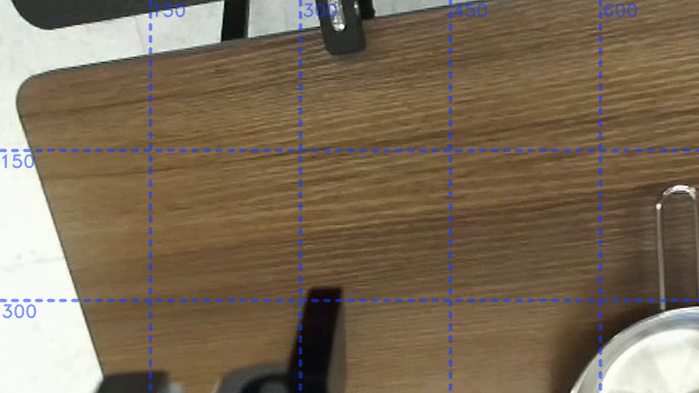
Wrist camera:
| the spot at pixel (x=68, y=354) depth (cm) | 128 |
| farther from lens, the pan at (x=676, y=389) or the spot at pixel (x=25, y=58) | spot at pixel (x=25, y=58) |
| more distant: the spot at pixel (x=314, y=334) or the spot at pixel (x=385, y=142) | spot at pixel (x=385, y=142) |
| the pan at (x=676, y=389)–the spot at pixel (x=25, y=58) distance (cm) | 100 |
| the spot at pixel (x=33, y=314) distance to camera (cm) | 126 |
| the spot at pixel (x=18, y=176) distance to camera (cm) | 119 |
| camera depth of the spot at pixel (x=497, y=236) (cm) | 40 |
